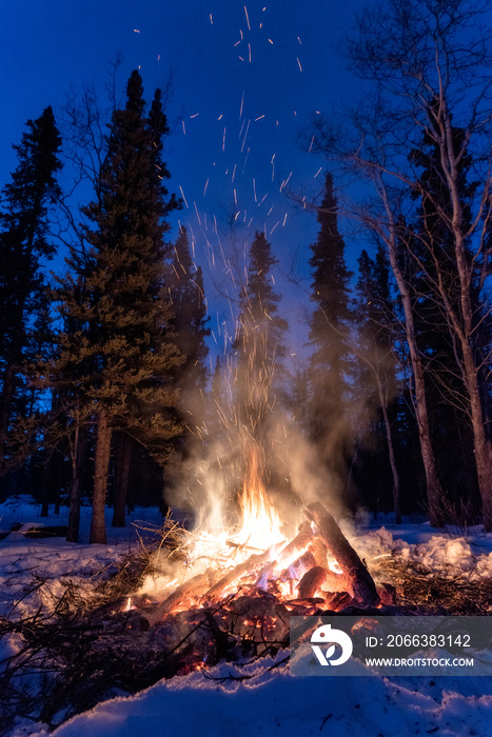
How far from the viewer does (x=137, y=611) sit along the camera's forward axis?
433cm

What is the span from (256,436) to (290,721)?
12.5m

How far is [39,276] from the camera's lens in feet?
54.3

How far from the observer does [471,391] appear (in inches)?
344

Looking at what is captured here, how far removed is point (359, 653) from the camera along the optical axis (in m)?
3.22

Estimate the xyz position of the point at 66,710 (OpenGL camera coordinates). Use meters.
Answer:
(-1.20, -2.30, -2.65)

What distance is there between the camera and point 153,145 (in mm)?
15141

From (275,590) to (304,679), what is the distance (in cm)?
243

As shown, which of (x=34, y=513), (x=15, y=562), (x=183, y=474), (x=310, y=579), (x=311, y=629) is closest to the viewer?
(x=311, y=629)

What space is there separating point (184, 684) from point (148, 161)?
1296cm

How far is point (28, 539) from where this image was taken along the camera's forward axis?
417 inches

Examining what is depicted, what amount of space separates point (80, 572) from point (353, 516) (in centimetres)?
1984

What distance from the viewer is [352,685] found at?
7.93 feet

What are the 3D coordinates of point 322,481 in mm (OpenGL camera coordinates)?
(4459, -6567, -22844)

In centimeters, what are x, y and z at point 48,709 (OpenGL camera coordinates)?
(-129, -224, -258)

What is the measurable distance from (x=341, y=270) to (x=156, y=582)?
21.1 m

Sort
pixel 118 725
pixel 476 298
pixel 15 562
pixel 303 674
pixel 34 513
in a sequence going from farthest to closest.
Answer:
pixel 34 513 > pixel 476 298 > pixel 15 562 > pixel 303 674 > pixel 118 725

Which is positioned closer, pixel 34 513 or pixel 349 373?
pixel 349 373

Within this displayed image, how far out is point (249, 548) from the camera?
231 inches

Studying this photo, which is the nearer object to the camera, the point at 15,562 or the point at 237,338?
the point at 15,562

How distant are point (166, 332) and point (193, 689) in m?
10.6

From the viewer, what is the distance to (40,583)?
4945mm

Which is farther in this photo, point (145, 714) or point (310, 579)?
point (310, 579)
